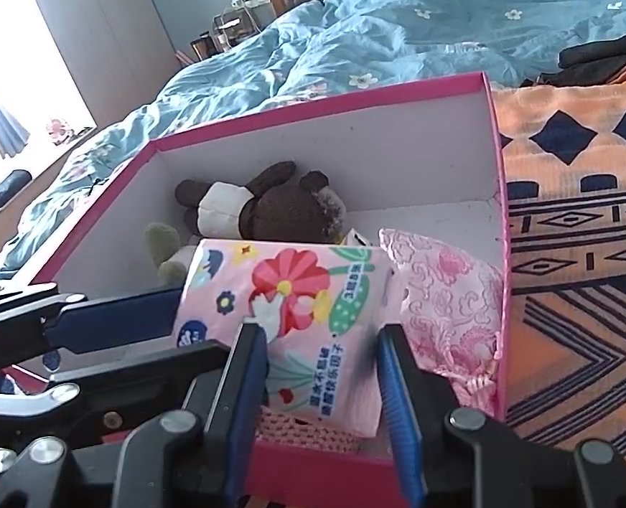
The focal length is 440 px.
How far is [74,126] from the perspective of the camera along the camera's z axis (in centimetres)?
232.1

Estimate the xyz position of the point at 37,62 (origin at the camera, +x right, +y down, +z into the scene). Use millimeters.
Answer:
(-1609, -1081, 2021)

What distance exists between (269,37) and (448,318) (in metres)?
1.679

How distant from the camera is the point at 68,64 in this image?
2062 millimetres

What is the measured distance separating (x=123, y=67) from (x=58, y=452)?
9.313ft

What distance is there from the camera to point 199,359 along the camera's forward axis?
0.114 m

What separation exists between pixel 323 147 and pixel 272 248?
0.204 m

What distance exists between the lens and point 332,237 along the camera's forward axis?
32.9 centimetres

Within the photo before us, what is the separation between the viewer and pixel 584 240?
257mm

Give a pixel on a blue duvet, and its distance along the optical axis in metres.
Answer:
(444,21), 1.095 metres

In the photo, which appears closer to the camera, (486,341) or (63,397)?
(63,397)

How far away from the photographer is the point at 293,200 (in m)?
0.321

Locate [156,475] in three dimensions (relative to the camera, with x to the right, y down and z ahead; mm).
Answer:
(-26, 38, 65)

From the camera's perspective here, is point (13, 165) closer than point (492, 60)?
No

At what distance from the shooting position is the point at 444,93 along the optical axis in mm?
266

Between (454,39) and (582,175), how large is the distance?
2.927ft

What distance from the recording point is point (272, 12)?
2209 millimetres

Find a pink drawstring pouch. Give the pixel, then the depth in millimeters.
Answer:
(451, 300), 192 millimeters

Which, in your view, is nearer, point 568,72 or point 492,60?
point 568,72
